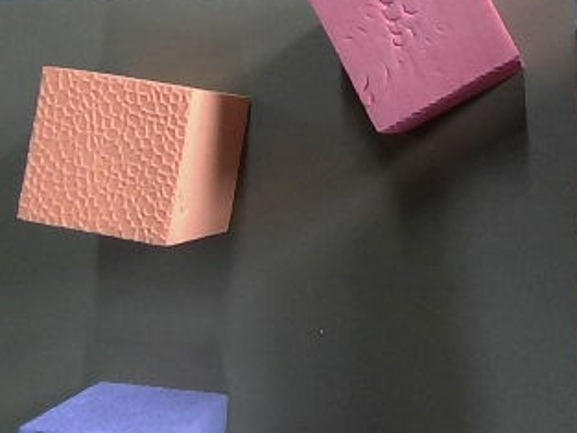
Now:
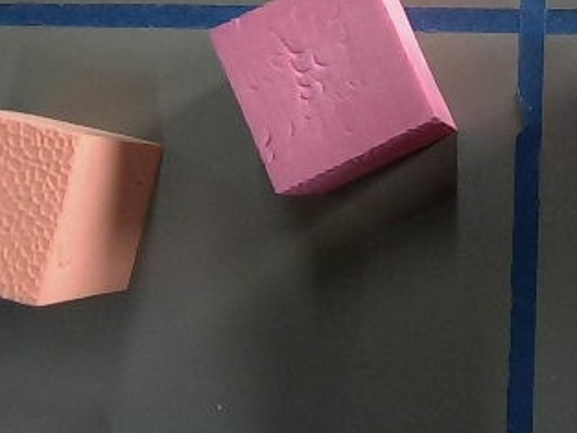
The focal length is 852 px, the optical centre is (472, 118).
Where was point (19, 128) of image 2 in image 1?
[135, 86]
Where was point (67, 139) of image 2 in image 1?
[181, 94]
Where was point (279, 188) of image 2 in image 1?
[379, 127]
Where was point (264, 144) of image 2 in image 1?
[362, 88]
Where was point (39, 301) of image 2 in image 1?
[168, 241]
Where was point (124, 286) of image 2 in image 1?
[226, 227]
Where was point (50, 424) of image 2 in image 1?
[166, 357]
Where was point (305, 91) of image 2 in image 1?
[397, 38]
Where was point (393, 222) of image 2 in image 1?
[469, 155]
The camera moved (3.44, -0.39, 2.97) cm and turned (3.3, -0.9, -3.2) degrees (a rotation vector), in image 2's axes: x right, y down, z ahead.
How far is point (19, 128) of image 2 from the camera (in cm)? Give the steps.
In image 1: (135, 86)
Lens distortion: small
Without the rotation = (135, 86) rotated by (-3.3, 0.9, 3.2) degrees = (152, 117)
Disparity in x = 152 - 19 = 133 px
Pixels from centre = 152 - 472 = -320 px
Depth = (focal length * move right - pixels from centre * move ahead) / disparity = (852 * 3.44 - (-320) * 2.97) / 133 = (2930.88 - (-950.4)) / 133 = 3881.28 / 133 = 29.2 cm
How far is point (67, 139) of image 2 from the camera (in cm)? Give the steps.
In image 1: (181, 94)
Lens distortion: small
Without the rotation = (181, 94) rotated by (-3.3, 0.9, 3.2) degrees = (196, 127)
Disparity in x = 196 - 67 = 129 px
Pixels from centre = 196 - 472 = -276 px
Depth = (focal length * move right - pixels from centre * move ahead) / disparity = (852 * 3.44 - (-276) * 2.97) / 129 = (2930.88 - (-819.72)) / 129 = 3750.6 / 129 = 29.1 cm
